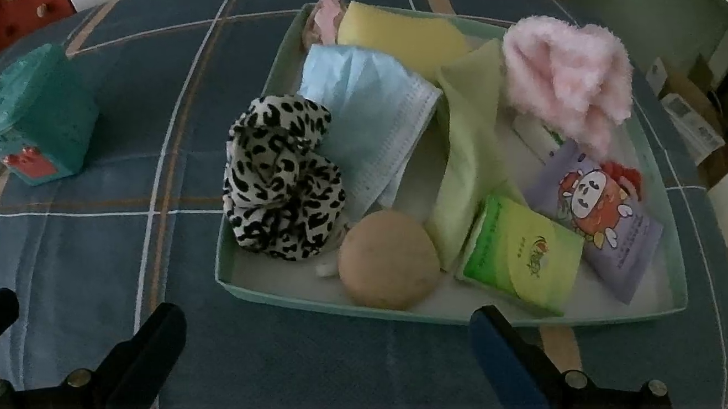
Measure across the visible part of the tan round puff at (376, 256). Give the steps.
True size ≈ 5.0 cm
Edge pixels: (349, 229), (421, 301)
Size in the image = sqrt((421 - 349)^2 + (301 - 229)^2) = 102 px
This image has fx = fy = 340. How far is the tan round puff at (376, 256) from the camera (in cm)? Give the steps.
Depth = focal length * true size / size in the image = 340 * 5.0 / 102 = 16.7 cm
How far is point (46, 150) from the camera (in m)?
0.178
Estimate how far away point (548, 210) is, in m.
0.165
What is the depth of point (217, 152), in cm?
21.1
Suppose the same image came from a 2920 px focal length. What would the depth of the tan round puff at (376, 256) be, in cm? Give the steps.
Depth = focal length * true size / size in the image = 2920 * 5.0 / 102 = 143.1 cm
